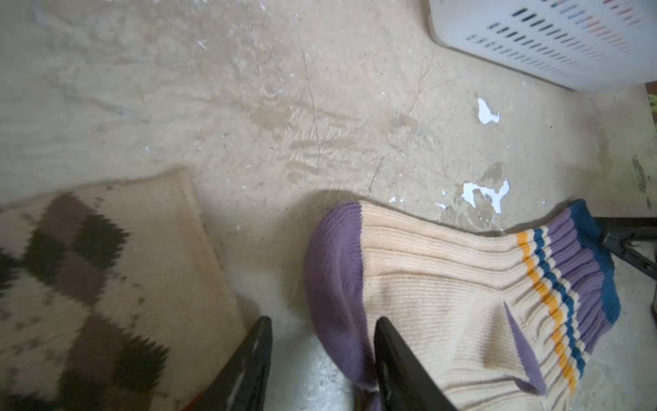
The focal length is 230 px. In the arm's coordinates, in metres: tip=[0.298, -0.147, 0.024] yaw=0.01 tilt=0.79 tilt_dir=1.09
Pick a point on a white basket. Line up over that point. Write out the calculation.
White basket: pixel (585, 45)
Going straight down, the gripper lands at: (326, 332)
Offset right in the image ≈ 0.184 m
Offset up in the image ≈ 0.166 m
Image right, in the arm's axes = (cos(yaw), sin(yaw)) = (cos(0.01), sin(0.01)) = (1.000, 0.010)
Image up, in the arm's axes = (-sin(yaw), cos(yaw)) = (-0.010, 1.000)
Move = offset right × image right + offset up × image up = 0.184 × (1.000, 0.010) + 0.166 × (-0.010, 1.000) = (0.182, 0.168) m
Goal = tip + move = (0.298, -0.147) + (0.182, 0.168) = (0.480, 0.021) m
Distance to move = √(0.182² + 0.168²) = 0.248 m
Lined up before moving (within 0.02 m)? 0.248 ≥ 0.02, so no
